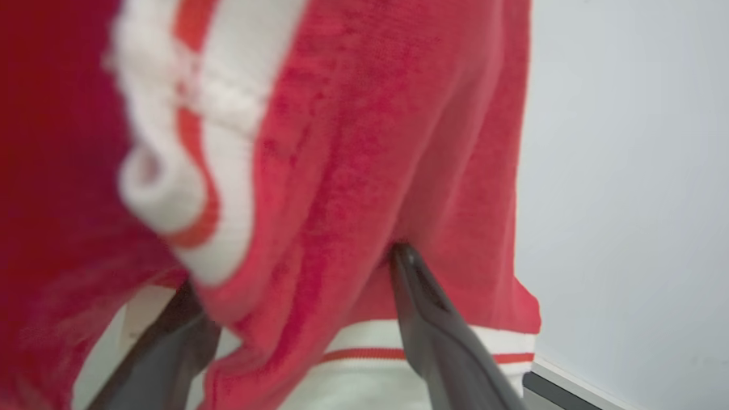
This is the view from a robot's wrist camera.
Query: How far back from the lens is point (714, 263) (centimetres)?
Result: 53.6 centimetres
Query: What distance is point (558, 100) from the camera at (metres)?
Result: 0.583 metres
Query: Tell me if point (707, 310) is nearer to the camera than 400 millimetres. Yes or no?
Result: no
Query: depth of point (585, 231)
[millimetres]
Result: 615 millimetres
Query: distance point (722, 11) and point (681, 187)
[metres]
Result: 0.200 metres
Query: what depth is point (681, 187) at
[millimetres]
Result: 533 millimetres
